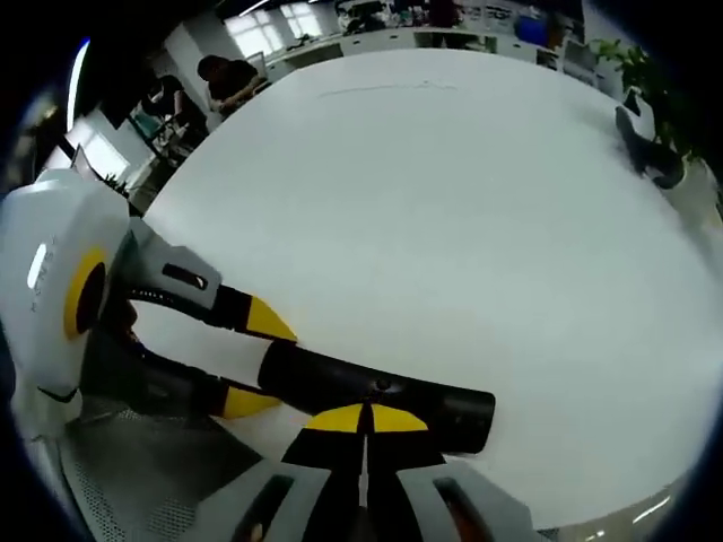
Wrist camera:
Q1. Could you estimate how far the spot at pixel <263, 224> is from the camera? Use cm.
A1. 23.7

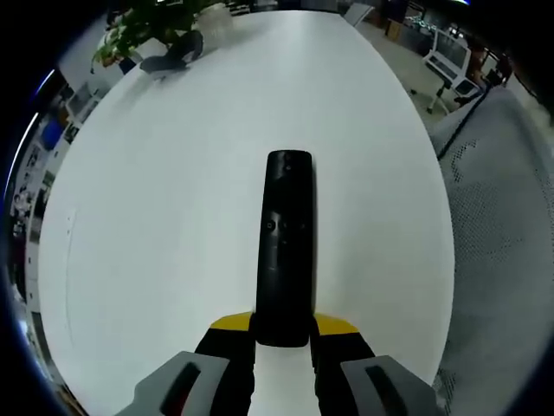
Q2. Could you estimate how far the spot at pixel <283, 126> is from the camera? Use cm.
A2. 17.9

